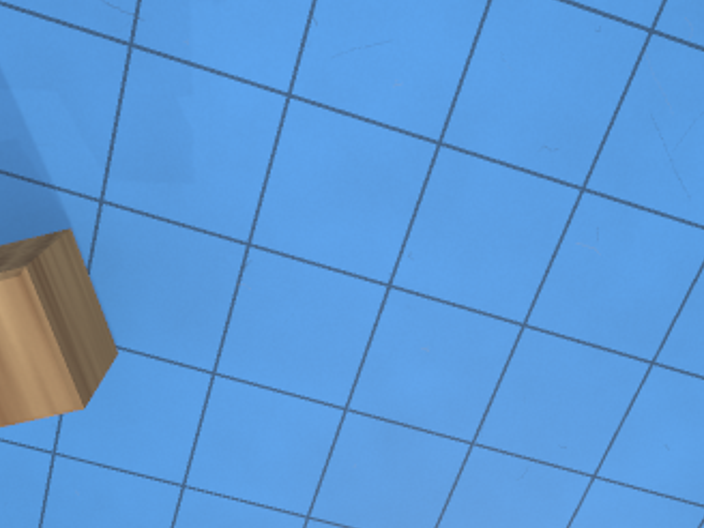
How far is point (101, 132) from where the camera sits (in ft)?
0.606

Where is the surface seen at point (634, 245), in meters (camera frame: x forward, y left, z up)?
(0.196, -0.069, 0.004)

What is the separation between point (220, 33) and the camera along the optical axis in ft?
0.589

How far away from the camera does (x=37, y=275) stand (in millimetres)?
164

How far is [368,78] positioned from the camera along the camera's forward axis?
183 mm

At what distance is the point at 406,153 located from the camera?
0.188m

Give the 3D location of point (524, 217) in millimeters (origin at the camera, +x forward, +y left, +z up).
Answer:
(193, -41, 11)

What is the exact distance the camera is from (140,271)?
0.194m

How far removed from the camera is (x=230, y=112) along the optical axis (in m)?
0.184

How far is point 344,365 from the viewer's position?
20.3 cm

